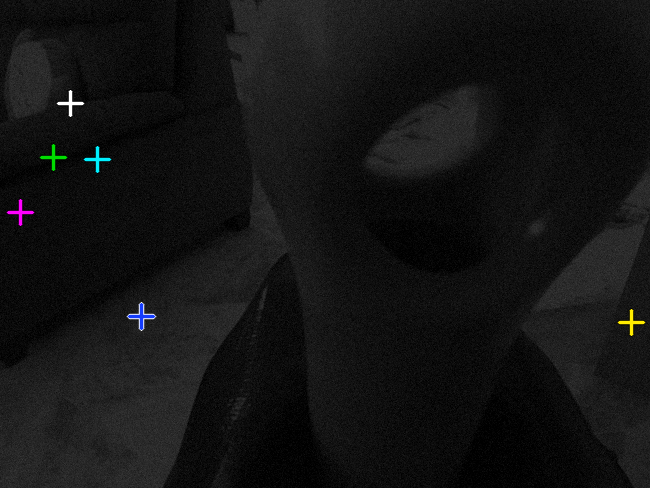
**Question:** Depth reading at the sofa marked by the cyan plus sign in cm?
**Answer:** 94.3 cm.

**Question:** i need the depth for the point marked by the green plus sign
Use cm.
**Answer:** 87.9 cm.

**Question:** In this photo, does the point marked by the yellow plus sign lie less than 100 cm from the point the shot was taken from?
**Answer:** Yes.

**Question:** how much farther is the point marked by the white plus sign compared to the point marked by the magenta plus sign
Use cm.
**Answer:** 18.5 cm.

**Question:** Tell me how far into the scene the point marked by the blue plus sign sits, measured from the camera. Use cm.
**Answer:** 111.9 cm.

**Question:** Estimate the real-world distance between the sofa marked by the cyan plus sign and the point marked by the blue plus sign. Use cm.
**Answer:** 39.5 cm.

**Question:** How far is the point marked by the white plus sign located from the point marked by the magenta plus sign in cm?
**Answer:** 32.3 cm.

